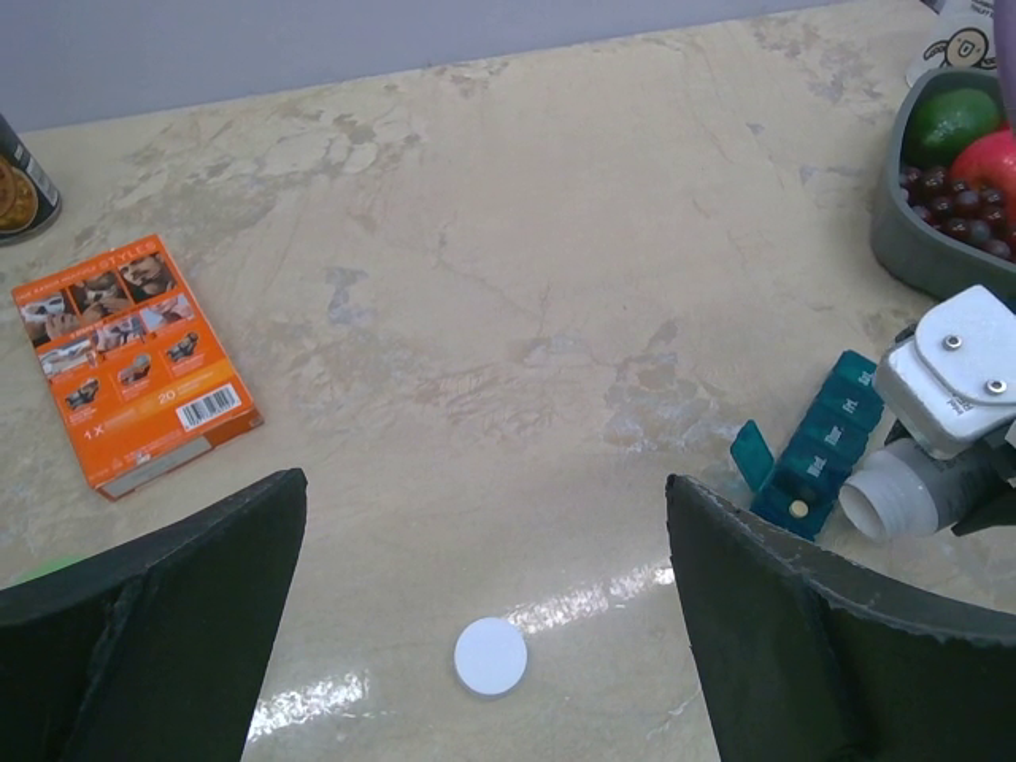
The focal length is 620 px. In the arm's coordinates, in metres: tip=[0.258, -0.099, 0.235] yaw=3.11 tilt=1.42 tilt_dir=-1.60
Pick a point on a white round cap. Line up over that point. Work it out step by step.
White round cap: pixel (492, 654)
Going straight down, the gripper lands at: (486, 651)
Offset right in the picture ≈ 0.003 m
Offset up in the picture ≈ -0.002 m
Picture right, in the arm's axes = (cos(yaw), sin(yaw)) = (cos(3.11), sin(3.11)) = (-1.000, 0.032)
Picture up, in the arm's axes = (-sin(yaw), cos(yaw)) = (-0.032, -1.000)
Move = offset right × picture right + offset up × picture up = 0.003 × (-1.000, 0.032) + (-0.002) × (-0.032, -1.000) = (-0.003, 0.002) m
New position = tip + move = (0.258, -0.099) + (-0.003, 0.002) = (0.255, -0.097) m
Distance to move = √((-0.003)² + 0.002²) = 0.004 m
Lined up to begin with (within 0.02 m)? 0.004 < 0.02, so yes
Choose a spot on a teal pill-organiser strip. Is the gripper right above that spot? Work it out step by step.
Teal pill-organiser strip: pixel (827, 445)
Going straight down, the gripper lands at: (486, 651)
Offset right in the picture ≈ 0.212 m
Offset up in the picture ≈ 0.120 m
Picture right, in the arm's axes = (cos(yaw), sin(yaw)) = (cos(3.11), sin(3.11)) = (-1.000, 0.032)
Picture up, in the arm's axes = (-sin(yaw), cos(yaw)) = (-0.032, -1.000)
Move = offset right × picture right + offset up × picture up = 0.212 × (-1.000, 0.032) + 0.120 × (-0.032, -1.000) = (-0.216, -0.113) m
New position = tip + move = (0.258, -0.099) + (-0.216, -0.113) = (0.042, -0.212) m
Distance to move = √((-0.216)² + (-0.113)²) = 0.244 m
Lined up (within 0.02 m)? 0.244 ≥ 0.02, so no
